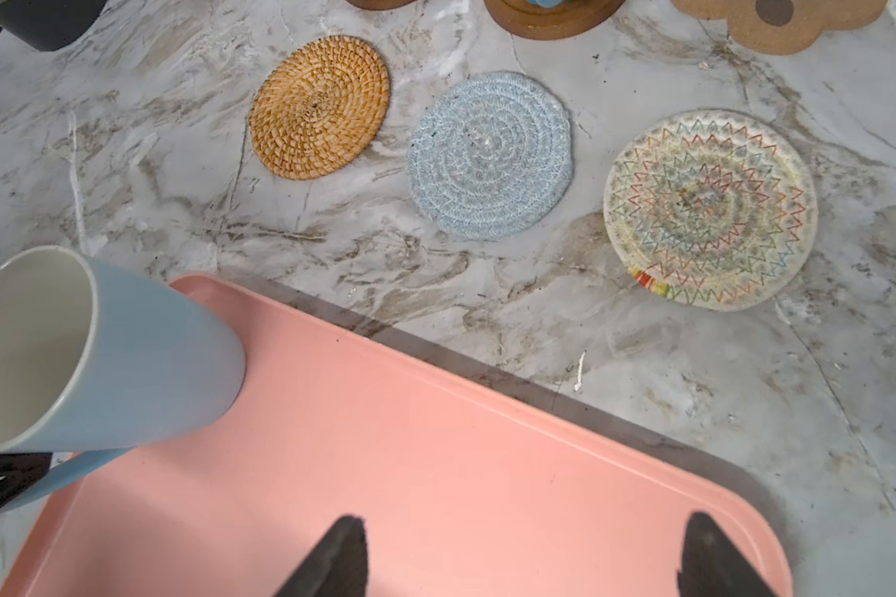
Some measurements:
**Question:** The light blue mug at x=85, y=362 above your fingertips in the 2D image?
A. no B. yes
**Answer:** B.

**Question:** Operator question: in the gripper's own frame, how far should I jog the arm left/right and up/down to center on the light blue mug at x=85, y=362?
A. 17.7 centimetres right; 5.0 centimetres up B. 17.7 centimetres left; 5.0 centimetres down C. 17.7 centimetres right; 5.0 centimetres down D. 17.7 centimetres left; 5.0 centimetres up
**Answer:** B.

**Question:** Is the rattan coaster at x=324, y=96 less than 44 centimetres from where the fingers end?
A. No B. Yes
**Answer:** B.

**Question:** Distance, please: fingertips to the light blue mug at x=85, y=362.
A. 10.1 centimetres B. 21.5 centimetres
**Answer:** B.

